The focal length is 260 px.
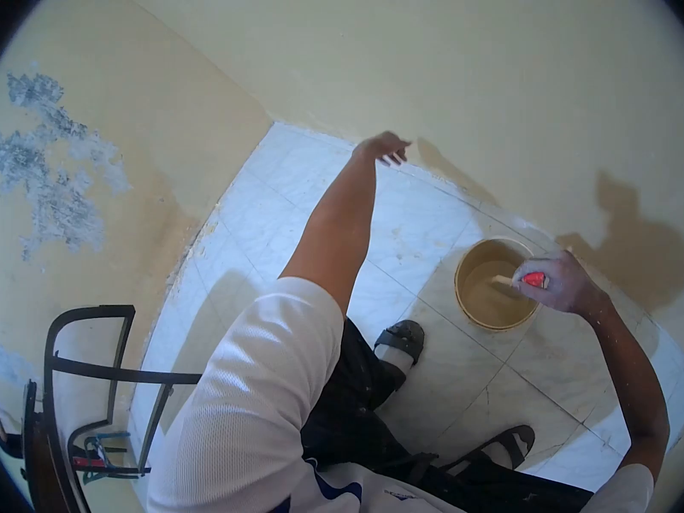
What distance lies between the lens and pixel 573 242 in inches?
18.55

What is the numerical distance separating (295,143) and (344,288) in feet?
3.610

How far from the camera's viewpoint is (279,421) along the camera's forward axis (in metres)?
0.136

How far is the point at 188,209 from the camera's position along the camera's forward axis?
1328mm

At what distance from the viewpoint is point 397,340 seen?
2.070 feet

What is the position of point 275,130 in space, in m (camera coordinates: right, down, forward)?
(-0.369, -0.694, 1.307)

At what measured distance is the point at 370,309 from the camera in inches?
28.71

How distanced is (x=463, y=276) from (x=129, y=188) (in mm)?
1513

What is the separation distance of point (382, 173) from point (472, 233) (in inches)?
15.01

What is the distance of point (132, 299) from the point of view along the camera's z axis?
128.1 cm

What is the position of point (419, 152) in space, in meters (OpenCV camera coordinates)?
(0.224, -0.303, 0.700)

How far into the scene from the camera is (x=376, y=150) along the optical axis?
0.453 m

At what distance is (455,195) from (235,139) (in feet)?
4.047

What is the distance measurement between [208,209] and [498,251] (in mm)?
1441

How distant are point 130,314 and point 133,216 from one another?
0.622 metres

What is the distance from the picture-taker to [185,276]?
137.0 cm

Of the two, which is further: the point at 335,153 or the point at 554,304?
the point at 335,153

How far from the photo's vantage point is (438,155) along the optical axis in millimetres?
647

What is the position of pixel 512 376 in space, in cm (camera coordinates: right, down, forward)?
(40.7, 28.8, 48.6)
